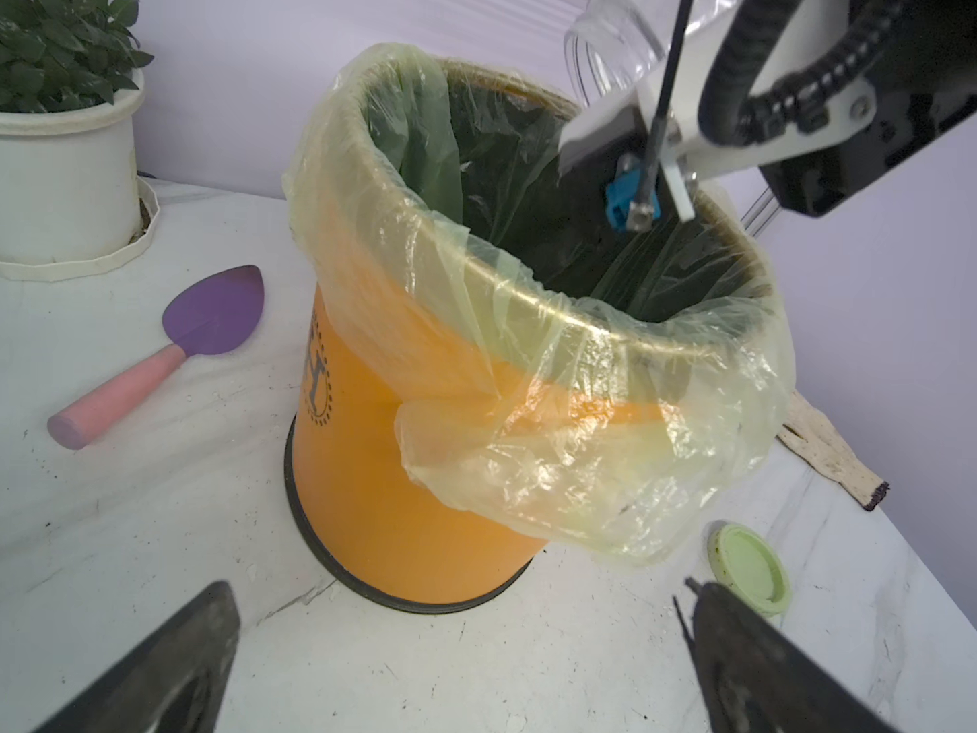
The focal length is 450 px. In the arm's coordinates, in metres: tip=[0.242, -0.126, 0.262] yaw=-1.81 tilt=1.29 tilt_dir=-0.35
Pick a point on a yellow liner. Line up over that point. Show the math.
Yellow liner: at (572, 401)
Going straight down, the gripper lands: below the picture
Gap right in the picture ≈ 0.033 m
Gap up in the picture ≈ 0.060 m
Picture right, in the arm's axes = (cos(yaw), sin(yaw)) = (cos(-1.81), sin(-1.81)) = (-0.237, -0.972)
Picture up, in the arm's axes = (-sin(yaw), cos(yaw)) = (0.972, -0.237)
Move = gap right * picture right + gap up * picture up = 0.033 * (-0.237, -0.972) + 0.060 * (0.972, -0.237) = (0.050, -0.046) m
New position = tip + move = (0.242, -0.126) + (0.050, -0.046) = (0.292, -0.172) m
Distance to move = sqrt(0.050^2 + (-0.046)^2) = 0.068 m
Lined up before the move (within 0.02 m)? 0.068 >= 0.02, so no
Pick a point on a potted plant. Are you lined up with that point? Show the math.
Potted plant: at (12, 162)
Going straight down, the gripper lands: below the picture
Gap right in the picture ≈ -0.285 m
Gap up in the picture ≈ 0.273 m
Picture right, in the arm's axes = (cos(yaw), sin(yaw)) = (cos(-1.81), sin(-1.81)) = (-0.237, -0.972)
Picture up, in the arm's axes = (-sin(yaw), cos(yaw)) = (0.972, -0.237)
Move = gap right * picture right + gap up * picture up = -0.285 * (-0.237, -0.972) + 0.273 * (0.972, -0.237) = (0.333, 0.212) m
New position = tip + move = (0.242, -0.126) + (0.333, 0.212) = (0.575, 0.086) m
Distance to move = sqrt(0.333^2 + 0.212^2) = 0.395 m
Lined up (within 0.02 m)? 0.395 >= 0.02, so no
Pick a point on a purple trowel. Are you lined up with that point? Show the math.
Purple trowel: at (172, 352)
Going straight down, the gripper lands: below the picture
Gap right in the picture ≈ -0.173 m
Gap up in the picture ≈ 0.229 m
Picture right, in the arm's axes = (cos(yaw), sin(yaw)) = (cos(-1.81), sin(-1.81)) = (-0.237, -0.972)
Picture up, in the arm's axes = (-sin(yaw), cos(yaw)) = (0.972, -0.237)
Move = gap right * picture right + gap up * picture up = -0.173 * (-0.237, -0.972) + 0.229 * (0.972, -0.237) = (0.264, 0.114) m
New position = tip + move = (0.242, -0.126) + (0.264, 0.114) = (0.506, -0.012) m
Distance to move = sqrt(0.264^2 + 0.114^2) = 0.288 m
Lined up (within 0.02 m)? 0.288 >= 0.02, so no
